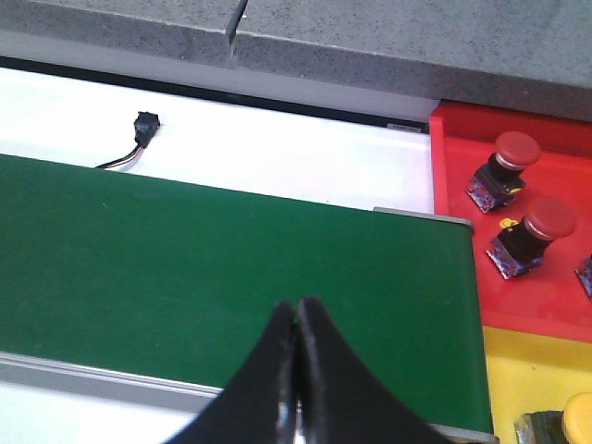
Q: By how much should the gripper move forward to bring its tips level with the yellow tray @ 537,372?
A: 19.2 cm
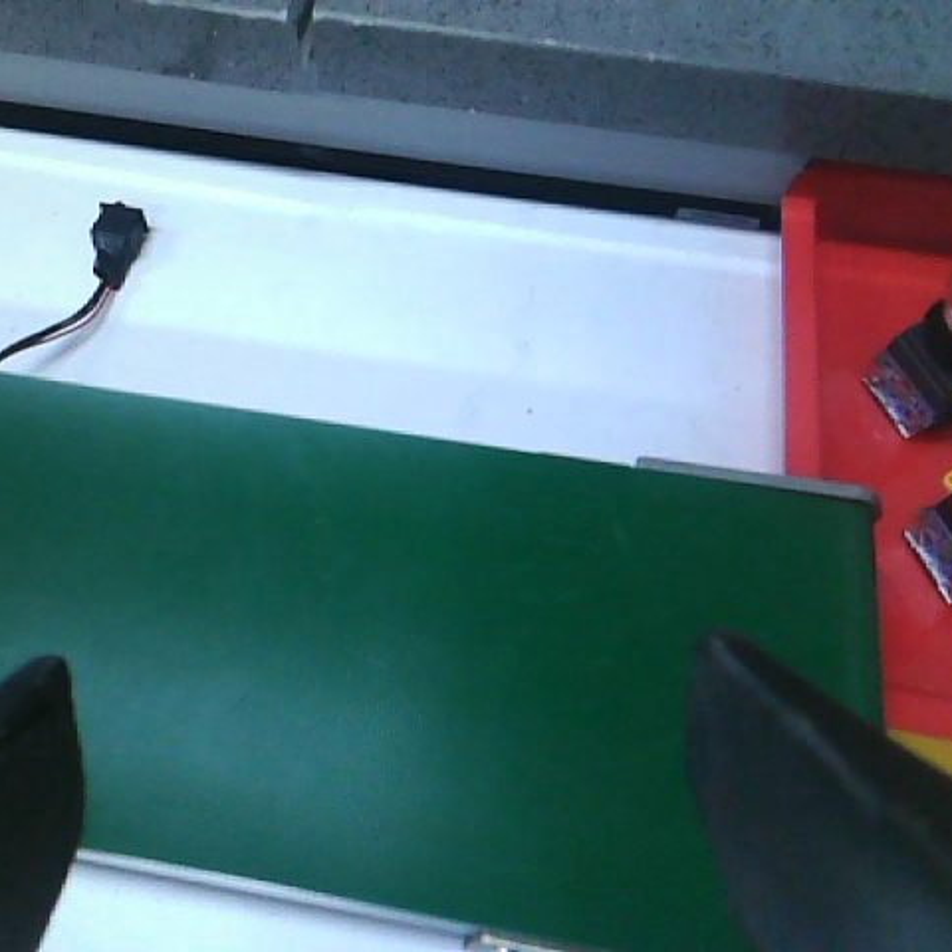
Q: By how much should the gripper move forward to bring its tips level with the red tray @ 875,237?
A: 35.4 cm
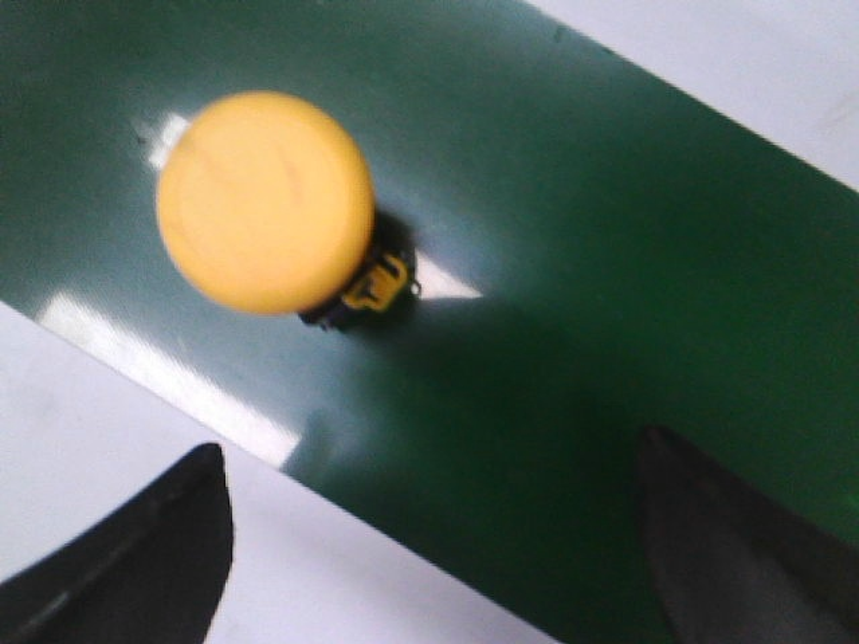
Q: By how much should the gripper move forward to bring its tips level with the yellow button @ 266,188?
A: 2.0 cm
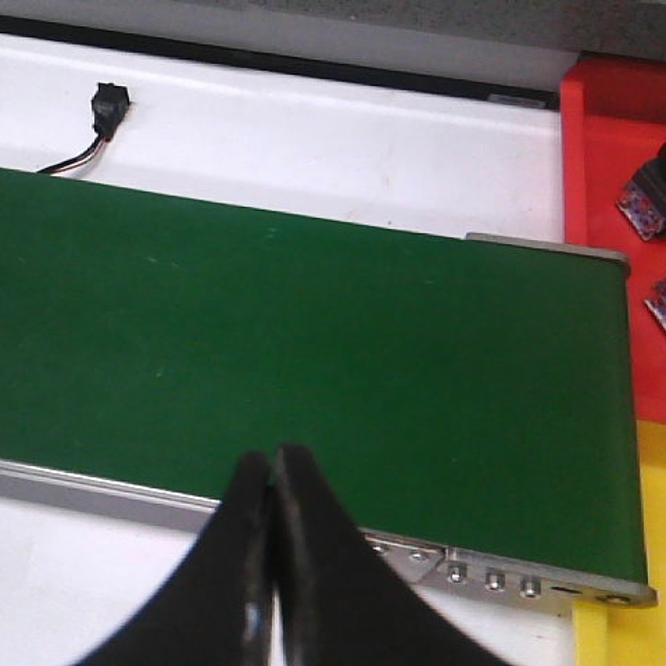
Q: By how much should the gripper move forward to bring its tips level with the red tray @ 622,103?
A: 37.7 cm
